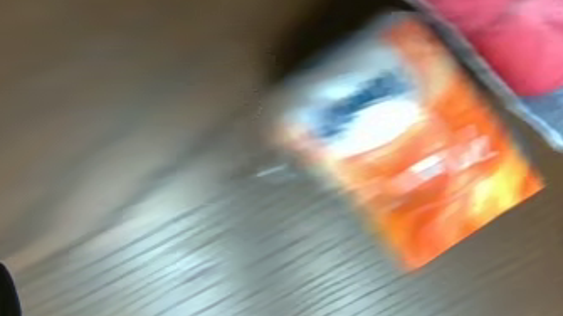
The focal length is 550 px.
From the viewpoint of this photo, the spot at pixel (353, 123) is 0.15 m away.
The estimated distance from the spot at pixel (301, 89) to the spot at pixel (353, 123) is 0.02 m.
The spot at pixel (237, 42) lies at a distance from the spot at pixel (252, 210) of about 0.06 m.
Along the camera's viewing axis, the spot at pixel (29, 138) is 0.18 m out.
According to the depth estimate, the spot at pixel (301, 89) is 0.16 m from the camera.
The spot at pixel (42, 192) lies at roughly 0.19 m from the camera.
